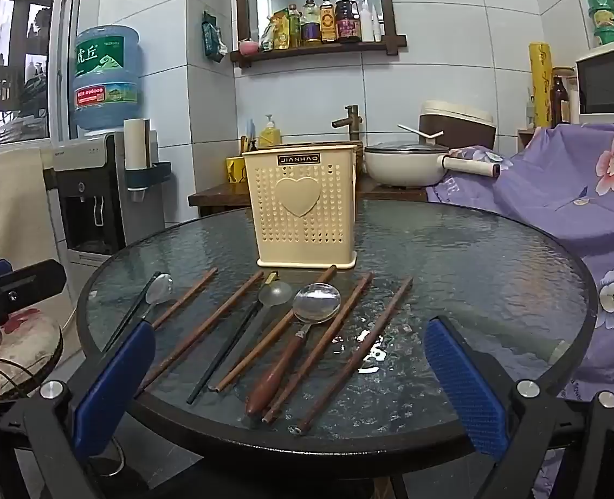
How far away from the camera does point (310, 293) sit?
328 mm

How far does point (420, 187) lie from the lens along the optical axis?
99.0cm

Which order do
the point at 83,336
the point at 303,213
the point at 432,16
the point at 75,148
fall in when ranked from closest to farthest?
the point at 83,336
the point at 303,213
the point at 75,148
the point at 432,16

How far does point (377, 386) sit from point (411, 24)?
1.461 m

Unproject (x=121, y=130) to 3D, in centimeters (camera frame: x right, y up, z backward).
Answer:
(-62.2, 39.1, -94.5)

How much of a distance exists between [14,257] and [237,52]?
1.258 m

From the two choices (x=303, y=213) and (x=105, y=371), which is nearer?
(x=105, y=371)

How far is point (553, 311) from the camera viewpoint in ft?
0.927

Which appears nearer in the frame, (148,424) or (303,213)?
(148,424)

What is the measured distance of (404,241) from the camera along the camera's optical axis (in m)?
0.533

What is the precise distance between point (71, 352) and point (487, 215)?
1.501 meters

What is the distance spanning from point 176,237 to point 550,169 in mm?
1068

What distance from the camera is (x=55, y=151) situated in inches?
36.75

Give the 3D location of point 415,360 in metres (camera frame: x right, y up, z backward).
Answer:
(0.088, -0.091, -0.252)

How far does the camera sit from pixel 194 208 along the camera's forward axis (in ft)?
3.932

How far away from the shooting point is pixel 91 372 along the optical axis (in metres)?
0.073

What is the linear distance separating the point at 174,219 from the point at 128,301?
3.089 ft

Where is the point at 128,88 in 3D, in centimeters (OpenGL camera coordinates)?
(-63.7, 57.0, -97.2)

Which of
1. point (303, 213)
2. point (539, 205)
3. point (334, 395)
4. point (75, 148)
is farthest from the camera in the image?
point (75, 148)

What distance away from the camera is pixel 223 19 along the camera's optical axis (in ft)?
4.011

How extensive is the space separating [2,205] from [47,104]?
468 mm

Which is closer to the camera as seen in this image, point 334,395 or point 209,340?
point 334,395

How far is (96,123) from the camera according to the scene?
0.950 m
